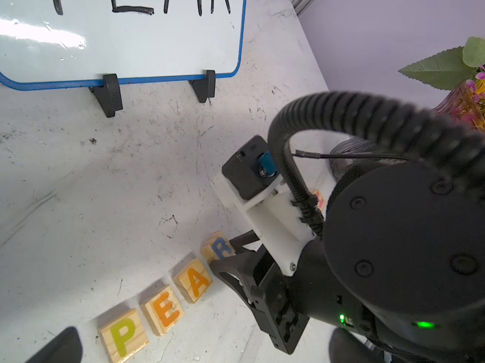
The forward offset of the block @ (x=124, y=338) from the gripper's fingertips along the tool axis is 67 mm.
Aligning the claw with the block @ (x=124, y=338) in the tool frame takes 66 mm left and 91 mm down.
